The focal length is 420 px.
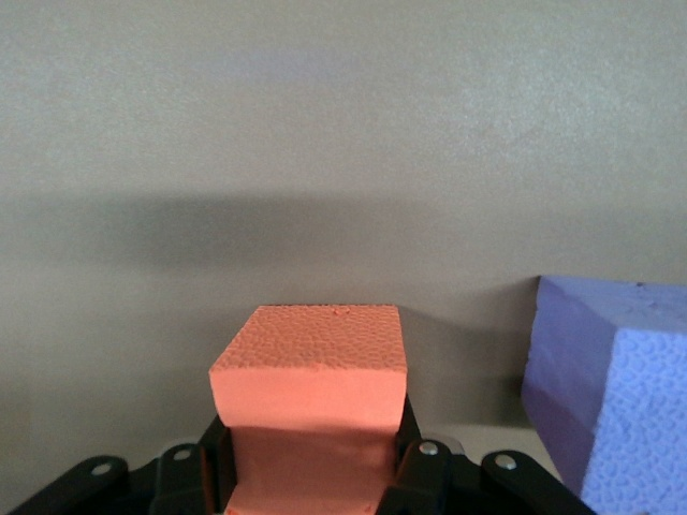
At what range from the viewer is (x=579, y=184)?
0.517ft

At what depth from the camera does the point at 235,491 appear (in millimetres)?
135

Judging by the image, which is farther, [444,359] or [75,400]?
[75,400]

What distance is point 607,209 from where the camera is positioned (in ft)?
0.52

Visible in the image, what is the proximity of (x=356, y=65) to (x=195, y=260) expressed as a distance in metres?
0.10

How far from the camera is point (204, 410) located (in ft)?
0.64

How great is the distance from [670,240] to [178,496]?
0.609 ft

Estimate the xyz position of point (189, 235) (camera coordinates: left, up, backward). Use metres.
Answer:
(0.066, 0.010, -0.176)

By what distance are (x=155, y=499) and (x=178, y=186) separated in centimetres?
12.0

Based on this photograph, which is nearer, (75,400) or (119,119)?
(119,119)

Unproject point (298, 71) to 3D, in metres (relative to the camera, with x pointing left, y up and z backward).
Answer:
(0.018, 0.072, -0.157)

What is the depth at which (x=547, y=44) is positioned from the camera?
5.82 inches

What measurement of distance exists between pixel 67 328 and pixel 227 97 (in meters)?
0.13

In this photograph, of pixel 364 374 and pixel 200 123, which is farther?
pixel 200 123

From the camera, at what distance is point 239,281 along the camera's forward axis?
17.8 centimetres

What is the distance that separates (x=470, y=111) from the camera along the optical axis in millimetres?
155

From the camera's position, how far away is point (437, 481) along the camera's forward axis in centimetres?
9.8
